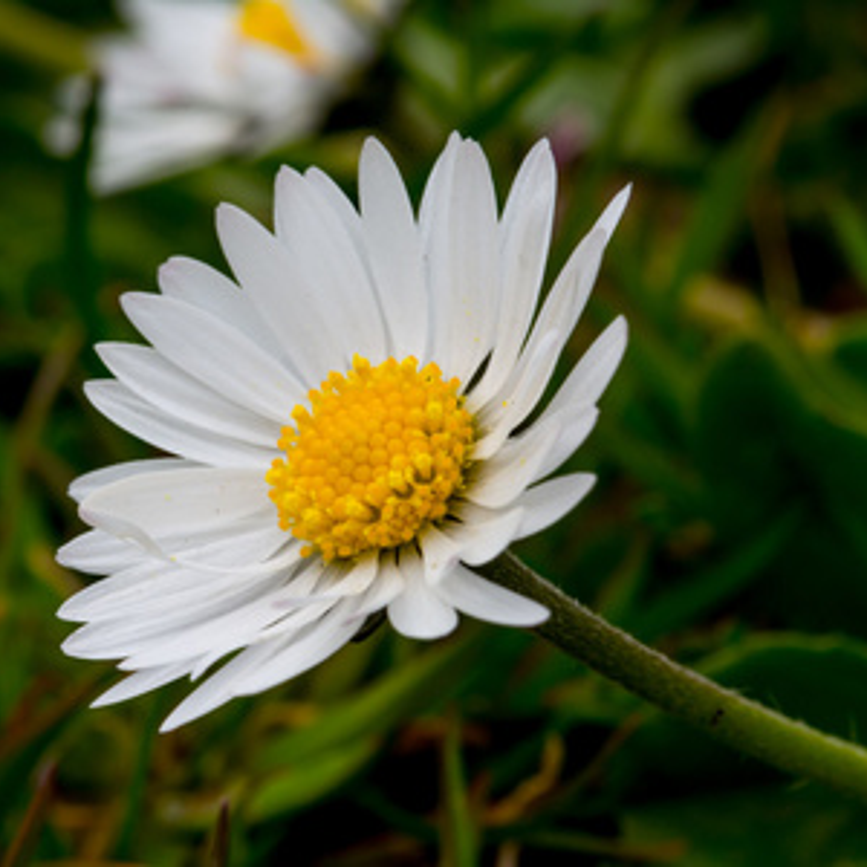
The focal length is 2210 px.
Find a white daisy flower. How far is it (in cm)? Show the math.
Position in the image: (336, 426)
Endpoints: (99, 703), (619, 195)
Span in the image = sqrt((619 - 99)^2 + (703 - 195)^2) = 727 px
Actual span ≈ 2.5 cm
Depth = focal length * actual span / span in the image = 2210 * 2.5 / 727 = 7.6 cm
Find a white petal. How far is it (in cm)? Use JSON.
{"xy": [524, 252], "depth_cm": 7.2}
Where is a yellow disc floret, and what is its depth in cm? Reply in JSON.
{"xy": [371, 458], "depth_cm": 7.6}
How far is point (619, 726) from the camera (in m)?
0.088
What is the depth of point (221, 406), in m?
0.080
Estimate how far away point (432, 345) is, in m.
0.078
